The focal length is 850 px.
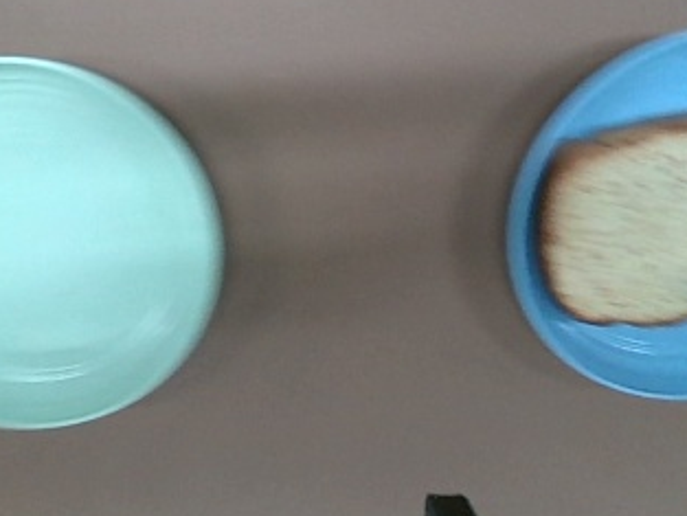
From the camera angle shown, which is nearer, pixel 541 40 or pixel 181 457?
pixel 541 40

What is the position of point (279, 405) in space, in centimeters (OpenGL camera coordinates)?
(-3.7, -8.2, -48.6)

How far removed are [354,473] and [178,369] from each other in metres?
0.121

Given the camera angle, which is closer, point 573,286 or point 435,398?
point 573,286

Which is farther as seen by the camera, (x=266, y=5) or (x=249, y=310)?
(x=249, y=310)

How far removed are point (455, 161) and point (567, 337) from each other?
112mm

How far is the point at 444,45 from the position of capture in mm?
425

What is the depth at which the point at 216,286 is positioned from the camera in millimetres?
454

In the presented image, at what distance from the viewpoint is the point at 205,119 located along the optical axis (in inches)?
16.61

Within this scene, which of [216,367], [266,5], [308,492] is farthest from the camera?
[308,492]

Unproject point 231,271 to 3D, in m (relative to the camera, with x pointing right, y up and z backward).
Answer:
(-0.060, -0.007, -0.454)

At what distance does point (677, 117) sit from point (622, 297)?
0.309 ft

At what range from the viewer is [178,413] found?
48.1 cm

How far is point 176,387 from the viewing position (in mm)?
474

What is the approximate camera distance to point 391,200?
45.1 centimetres

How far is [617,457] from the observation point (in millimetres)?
526

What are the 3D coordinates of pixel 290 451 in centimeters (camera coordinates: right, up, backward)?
(-3.1, -11.0, -49.8)

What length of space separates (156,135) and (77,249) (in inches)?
3.08

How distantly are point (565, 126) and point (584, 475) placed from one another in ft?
0.707

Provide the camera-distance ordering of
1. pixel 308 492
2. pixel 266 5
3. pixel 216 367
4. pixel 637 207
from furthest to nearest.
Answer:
pixel 308 492, pixel 216 367, pixel 637 207, pixel 266 5

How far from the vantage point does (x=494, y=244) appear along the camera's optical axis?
46.7cm

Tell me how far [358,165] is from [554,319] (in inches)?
5.23

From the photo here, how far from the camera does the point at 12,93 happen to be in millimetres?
393
